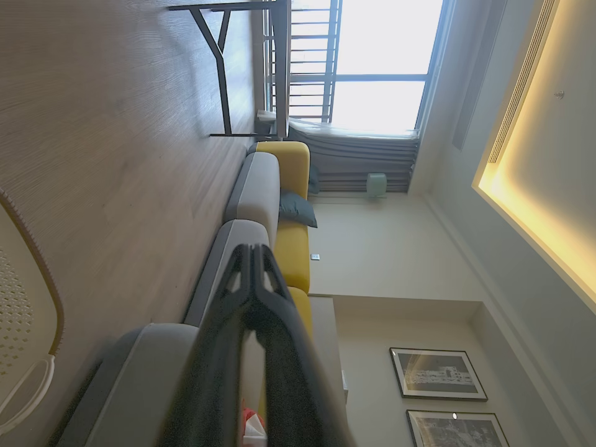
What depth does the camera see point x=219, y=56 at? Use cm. 151.2 centimetres
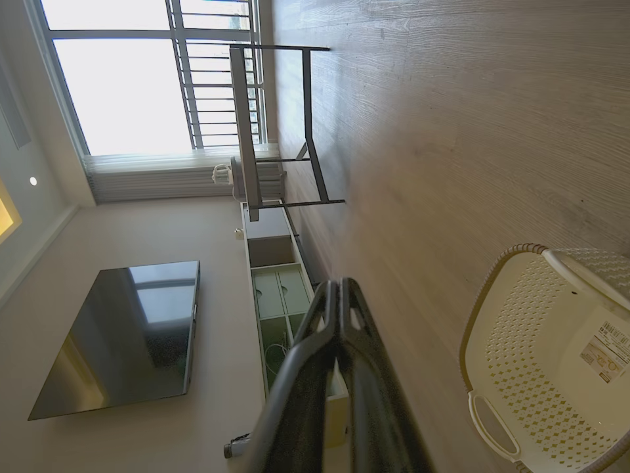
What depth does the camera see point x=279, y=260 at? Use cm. 247.3 centimetres
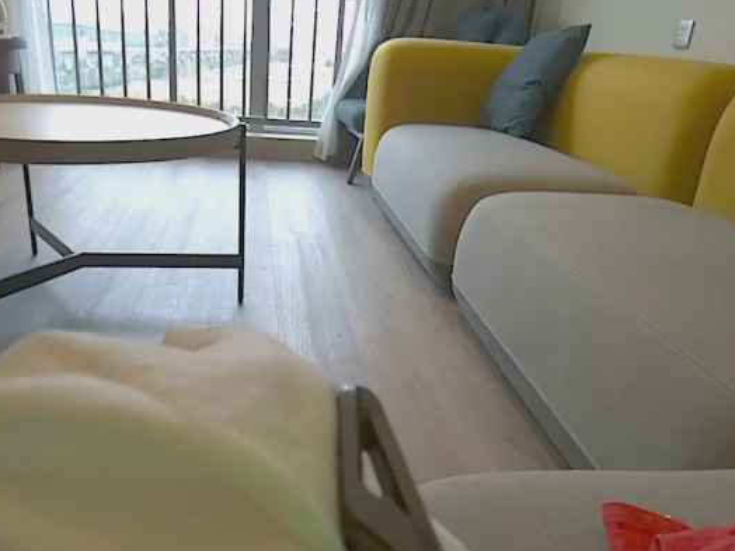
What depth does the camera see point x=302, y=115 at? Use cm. 390.8 centimetres
